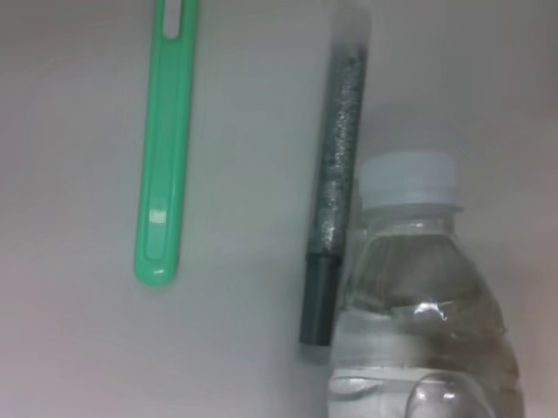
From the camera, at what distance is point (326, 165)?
203 mm

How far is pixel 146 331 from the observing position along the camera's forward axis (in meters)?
0.20

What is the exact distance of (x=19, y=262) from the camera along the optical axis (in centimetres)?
19.8

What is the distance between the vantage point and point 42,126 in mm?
205

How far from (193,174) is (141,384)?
0.08 m

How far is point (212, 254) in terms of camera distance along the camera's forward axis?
0.20 meters

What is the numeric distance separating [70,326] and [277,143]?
0.10 meters

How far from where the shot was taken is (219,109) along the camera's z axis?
209 millimetres

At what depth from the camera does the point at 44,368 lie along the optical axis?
19.5cm

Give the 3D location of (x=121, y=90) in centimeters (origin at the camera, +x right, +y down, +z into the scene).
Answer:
(-6.4, -4.7, 20.8)

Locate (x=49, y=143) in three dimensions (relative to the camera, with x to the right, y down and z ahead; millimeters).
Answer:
(-90, -26, 205)

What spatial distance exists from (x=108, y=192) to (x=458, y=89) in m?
0.14

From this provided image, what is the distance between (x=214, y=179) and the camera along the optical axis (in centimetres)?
20.5

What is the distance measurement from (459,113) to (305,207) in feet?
0.24
